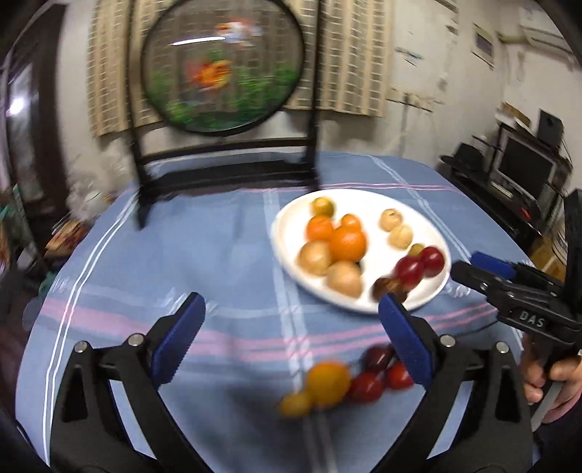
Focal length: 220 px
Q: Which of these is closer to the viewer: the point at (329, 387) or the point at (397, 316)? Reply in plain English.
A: Comparing the point at (329, 387) and the point at (397, 316), the smaller distance from the camera belongs to the point at (397, 316).
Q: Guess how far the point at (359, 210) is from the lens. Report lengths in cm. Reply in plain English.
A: Along the camera's viewing axis, the point at (359, 210) is 37.6cm out.
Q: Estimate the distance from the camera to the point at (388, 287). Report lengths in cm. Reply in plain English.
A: The point at (388, 287) has a depth from the camera of 21.8cm.
